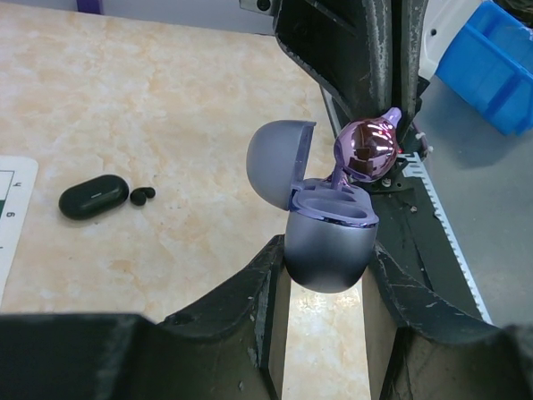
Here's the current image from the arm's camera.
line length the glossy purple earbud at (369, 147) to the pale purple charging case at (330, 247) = 30 millimetres
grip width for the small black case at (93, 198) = 36 millimetres
